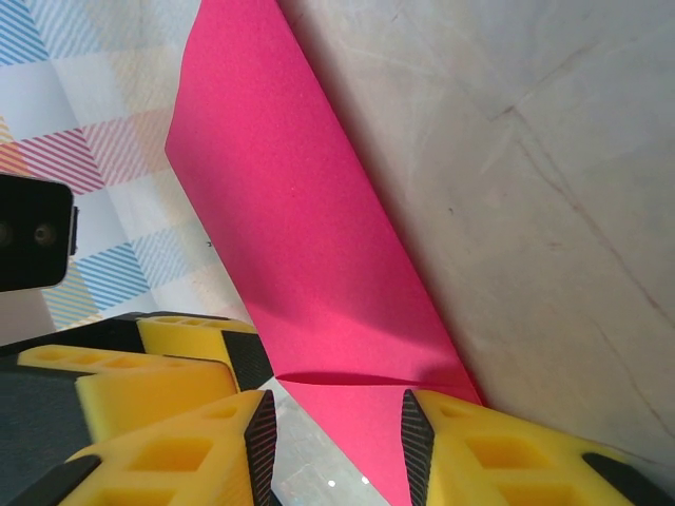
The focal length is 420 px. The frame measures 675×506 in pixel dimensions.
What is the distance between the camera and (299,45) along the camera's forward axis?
0.083 m

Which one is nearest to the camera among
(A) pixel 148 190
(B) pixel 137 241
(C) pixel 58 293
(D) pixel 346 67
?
(D) pixel 346 67

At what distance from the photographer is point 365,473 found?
129 millimetres

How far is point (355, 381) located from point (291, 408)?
0.358 ft

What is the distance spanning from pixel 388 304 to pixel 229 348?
0.095m

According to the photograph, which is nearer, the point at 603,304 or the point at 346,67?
the point at 603,304

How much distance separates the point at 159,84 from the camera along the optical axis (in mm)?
176

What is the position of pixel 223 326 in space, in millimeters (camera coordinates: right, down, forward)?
(-46, 30, 172)

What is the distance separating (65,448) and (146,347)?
0.072 meters

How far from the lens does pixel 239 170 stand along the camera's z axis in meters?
0.121

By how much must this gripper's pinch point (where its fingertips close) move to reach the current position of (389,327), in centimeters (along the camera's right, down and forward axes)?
(1.1, -1.9, 0.0)

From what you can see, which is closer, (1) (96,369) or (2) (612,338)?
(2) (612,338)

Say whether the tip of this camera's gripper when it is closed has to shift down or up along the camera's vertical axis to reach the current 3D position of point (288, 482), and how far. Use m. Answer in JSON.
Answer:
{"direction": "down", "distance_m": 0.130}

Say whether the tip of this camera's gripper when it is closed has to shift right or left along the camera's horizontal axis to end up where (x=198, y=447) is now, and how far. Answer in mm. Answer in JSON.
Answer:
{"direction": "left", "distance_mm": 24}

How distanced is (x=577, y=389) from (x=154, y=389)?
3.86 inches

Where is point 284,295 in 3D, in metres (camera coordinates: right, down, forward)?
(-0.015, 0.013, 0.128)

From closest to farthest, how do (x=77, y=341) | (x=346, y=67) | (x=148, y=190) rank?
(x=346, y=67) → (x=77, y=341) → (x=148, y=190)

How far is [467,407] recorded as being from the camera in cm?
7.8

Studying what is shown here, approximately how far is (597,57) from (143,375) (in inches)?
4.53

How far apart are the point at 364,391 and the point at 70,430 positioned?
7.6 cm

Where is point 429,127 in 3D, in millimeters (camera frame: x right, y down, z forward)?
(16, -21, 67)

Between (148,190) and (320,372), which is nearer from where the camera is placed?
(320,372)

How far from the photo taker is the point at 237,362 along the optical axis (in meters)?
0.164

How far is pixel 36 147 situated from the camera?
54.6 centimetres

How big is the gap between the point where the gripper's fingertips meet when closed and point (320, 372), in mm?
35

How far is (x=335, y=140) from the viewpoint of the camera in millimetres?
85

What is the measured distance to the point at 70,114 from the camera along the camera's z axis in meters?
0.560
